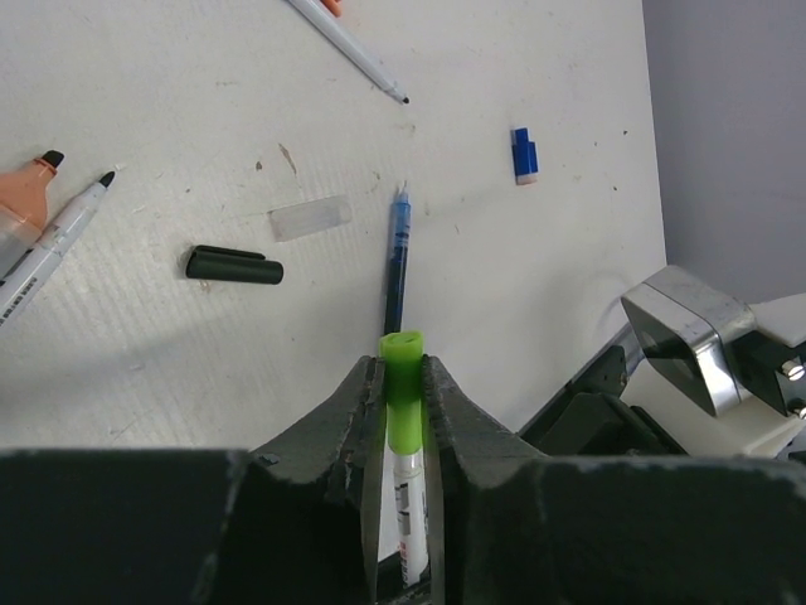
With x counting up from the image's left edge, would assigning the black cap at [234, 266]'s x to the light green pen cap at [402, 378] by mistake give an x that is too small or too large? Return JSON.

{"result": "too small"}

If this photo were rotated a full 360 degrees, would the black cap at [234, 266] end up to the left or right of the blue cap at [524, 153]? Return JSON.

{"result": "left"}

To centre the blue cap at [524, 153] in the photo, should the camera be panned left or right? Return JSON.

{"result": "right"}

